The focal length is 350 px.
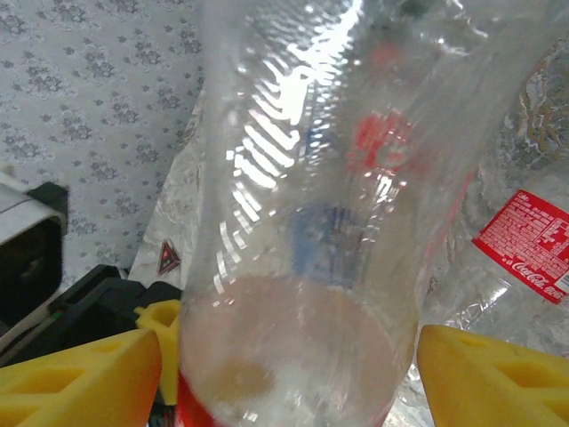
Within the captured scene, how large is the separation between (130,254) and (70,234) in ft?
0.415

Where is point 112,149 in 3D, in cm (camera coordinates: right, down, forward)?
(-32.5, -12.2, 64.8)

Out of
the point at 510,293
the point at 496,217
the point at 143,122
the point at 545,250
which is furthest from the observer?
the point at 143,122

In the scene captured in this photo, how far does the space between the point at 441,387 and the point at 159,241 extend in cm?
62.2

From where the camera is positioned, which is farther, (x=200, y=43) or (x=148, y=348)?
(x=200, y=43)

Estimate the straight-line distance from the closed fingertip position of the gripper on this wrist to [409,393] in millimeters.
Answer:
250

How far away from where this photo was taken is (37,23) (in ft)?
1.707

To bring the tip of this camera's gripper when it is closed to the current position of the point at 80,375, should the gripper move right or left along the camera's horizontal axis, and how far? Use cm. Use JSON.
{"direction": "left", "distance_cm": 4.2}

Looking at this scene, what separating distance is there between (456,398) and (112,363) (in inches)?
2.91

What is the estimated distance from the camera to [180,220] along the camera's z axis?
604 millimetres

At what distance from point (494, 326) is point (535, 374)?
22.2 centimetres

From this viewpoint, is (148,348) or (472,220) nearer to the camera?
(148,348)

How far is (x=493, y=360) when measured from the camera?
70 mm

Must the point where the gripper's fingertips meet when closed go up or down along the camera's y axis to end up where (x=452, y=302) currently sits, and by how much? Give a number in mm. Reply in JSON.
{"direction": "down", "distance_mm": 37}

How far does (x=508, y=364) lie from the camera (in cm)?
7.0

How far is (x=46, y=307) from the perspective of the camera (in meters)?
0.145

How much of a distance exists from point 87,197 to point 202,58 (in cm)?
35.0

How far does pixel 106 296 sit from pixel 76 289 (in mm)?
17

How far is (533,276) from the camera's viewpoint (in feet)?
0.662

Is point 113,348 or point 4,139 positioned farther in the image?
point 4,139

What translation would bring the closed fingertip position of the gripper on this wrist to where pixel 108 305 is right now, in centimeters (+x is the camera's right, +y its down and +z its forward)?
(-8.0, 0.5, 6.0)

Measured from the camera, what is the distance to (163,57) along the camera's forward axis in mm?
645

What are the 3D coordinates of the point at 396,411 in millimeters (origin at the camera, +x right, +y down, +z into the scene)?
(95, 168, 293)

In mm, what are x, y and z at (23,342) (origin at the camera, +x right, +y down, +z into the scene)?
(-102, 50, 134)

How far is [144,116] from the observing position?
2.176 ft

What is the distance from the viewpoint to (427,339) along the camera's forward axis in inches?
3.54

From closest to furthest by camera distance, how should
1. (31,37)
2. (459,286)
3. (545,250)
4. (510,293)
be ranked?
1. (545,250)
2. (510,293)
3. (459,286)
4. (31,37)
